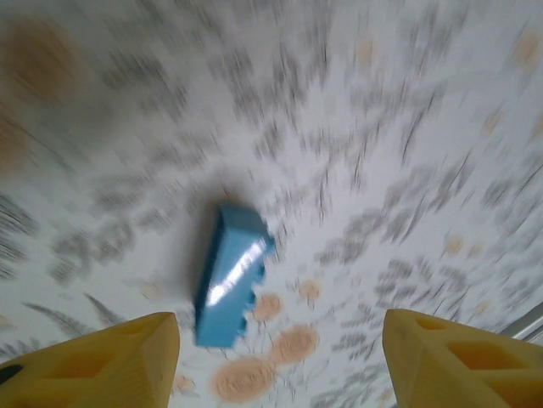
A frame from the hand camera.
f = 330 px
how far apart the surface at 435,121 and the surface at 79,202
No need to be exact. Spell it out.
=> One hundred eighty-four millimetres
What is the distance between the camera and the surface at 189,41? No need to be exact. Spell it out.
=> One hundred thirty-eight millimetres
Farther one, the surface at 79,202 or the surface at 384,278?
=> The surface at 384,278
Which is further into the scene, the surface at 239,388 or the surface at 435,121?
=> The surface at 239,388
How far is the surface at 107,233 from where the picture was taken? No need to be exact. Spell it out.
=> One hundred fifty-nine millimetres
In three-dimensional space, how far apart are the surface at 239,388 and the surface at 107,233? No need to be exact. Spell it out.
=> One hundred thirty-four millimetres
